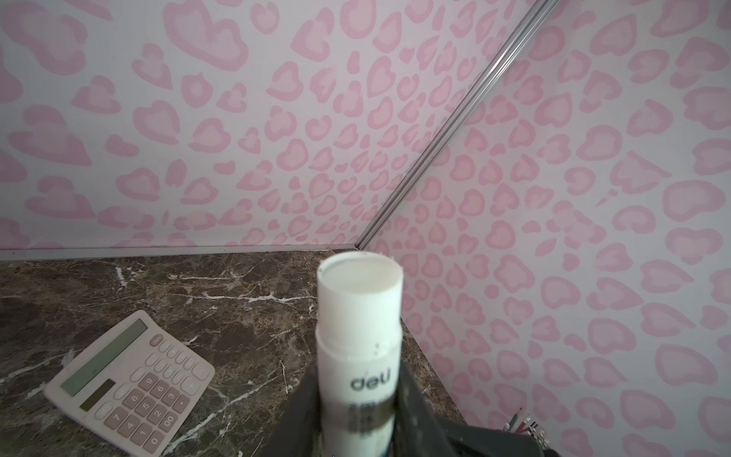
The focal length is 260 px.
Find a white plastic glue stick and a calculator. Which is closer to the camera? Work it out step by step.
White plastic glue stick: at (359, 334), depth ≈ 6.4 cm
Calculator: at (130, 387), depth ≈ 32.7 cm
Compare the depths: 6.4 < 32.7
Closer: white plastic glue stick
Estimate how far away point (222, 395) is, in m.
0.394
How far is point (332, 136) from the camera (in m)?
0.565
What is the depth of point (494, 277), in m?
0.671
